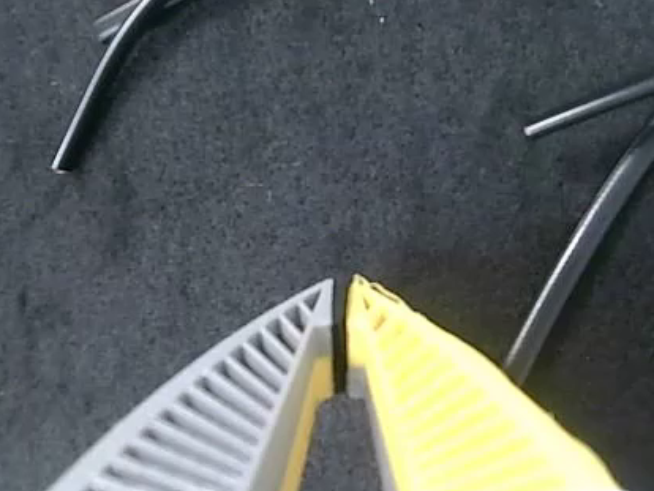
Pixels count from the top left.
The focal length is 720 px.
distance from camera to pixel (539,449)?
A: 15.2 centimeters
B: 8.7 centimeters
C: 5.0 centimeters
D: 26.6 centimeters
B: 8.7 centimeters
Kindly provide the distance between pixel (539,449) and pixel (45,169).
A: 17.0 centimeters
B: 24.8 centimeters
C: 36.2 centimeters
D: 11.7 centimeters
D: 11.7 centimeters
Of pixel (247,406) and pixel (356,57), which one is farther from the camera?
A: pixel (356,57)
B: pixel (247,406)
A: pixel (356,57)
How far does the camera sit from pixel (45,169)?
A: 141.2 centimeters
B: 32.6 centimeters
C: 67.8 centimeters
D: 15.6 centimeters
D: 15.6 centimeters
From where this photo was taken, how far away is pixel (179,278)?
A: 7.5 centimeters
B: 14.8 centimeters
B: 14.8 centimeters
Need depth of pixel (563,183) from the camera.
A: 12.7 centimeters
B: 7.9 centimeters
A: 12.7 centimeters
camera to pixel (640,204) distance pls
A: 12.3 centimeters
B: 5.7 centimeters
A: 12.3 centimeters
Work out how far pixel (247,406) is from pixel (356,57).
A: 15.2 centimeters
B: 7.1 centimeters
B: 7.1 centimeters
